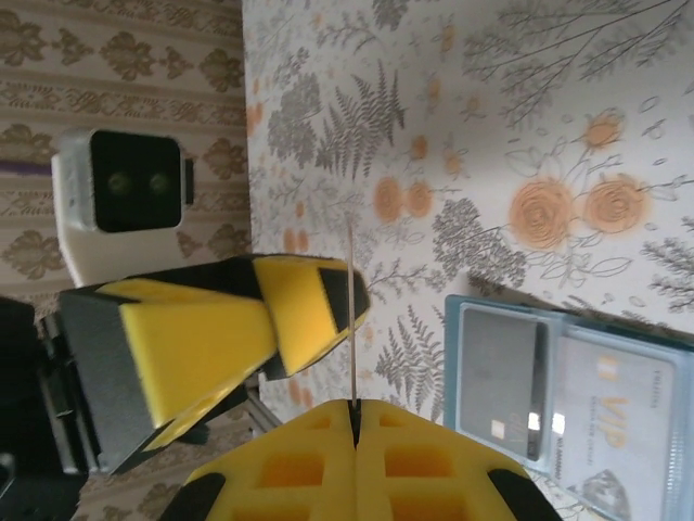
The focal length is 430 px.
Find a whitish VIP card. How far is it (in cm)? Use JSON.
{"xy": [613, 402], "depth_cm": 20.8}
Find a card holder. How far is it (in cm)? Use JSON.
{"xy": [587, 401], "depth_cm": 21.9}
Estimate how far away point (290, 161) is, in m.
0.53
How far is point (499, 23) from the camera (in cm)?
25.9
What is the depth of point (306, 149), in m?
0.49
